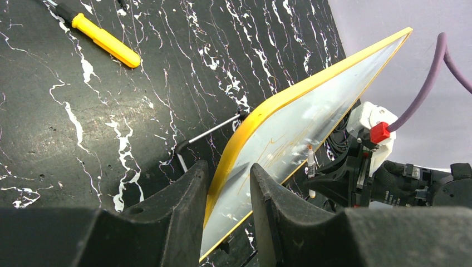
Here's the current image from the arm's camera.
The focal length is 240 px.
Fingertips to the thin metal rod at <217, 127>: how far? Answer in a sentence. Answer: The Euclidean distance from the gripper fingertips to the thin metal rod at <217, 127> is 24.4 cm.
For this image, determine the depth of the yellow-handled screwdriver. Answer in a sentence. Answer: From the lens, the yellow-handled screwdriver is about 28.7 cm away.
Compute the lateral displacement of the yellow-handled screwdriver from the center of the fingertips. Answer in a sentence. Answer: The lateral shift required before the jaws line up with the yellow-handled screwdriver is 15.2 cm left.
